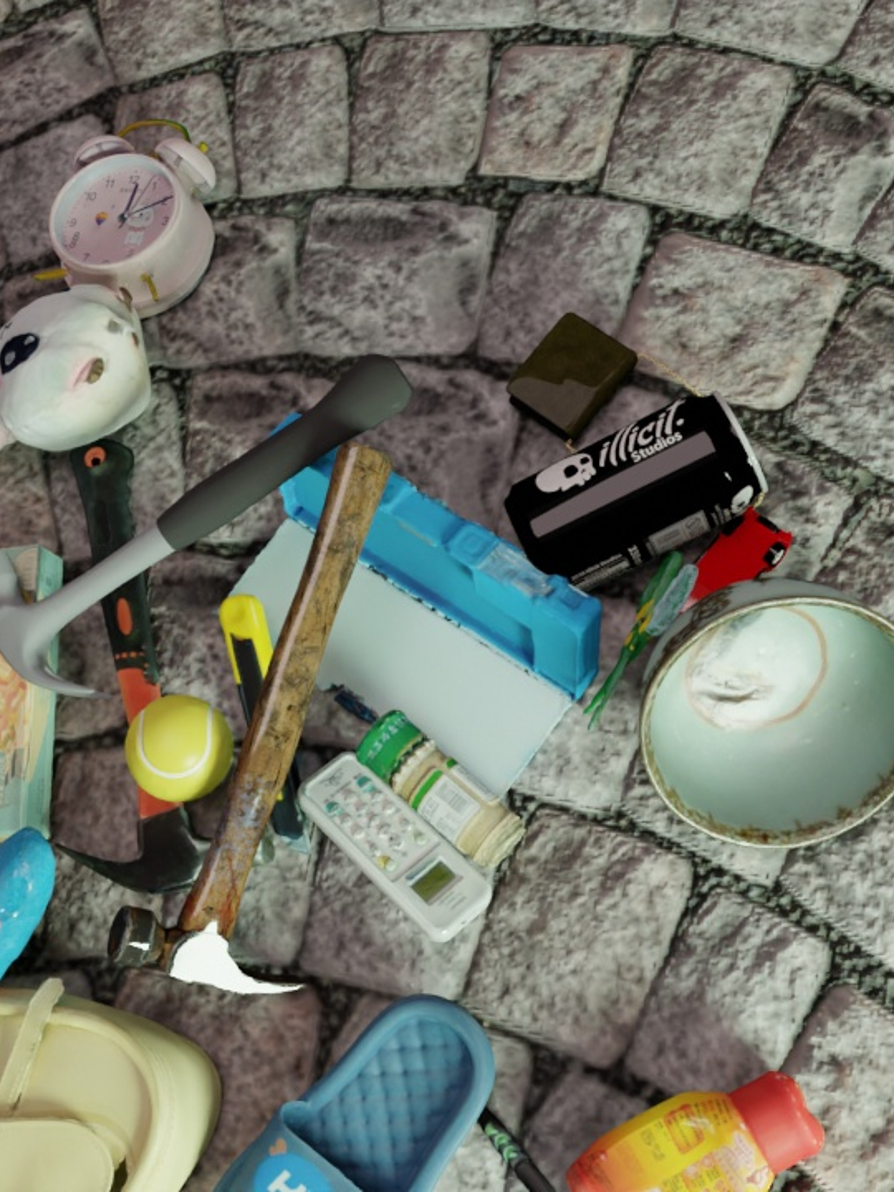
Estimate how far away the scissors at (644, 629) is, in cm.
90.0
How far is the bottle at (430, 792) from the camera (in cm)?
91.8
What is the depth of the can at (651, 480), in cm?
93.6
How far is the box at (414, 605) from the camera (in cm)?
94.9
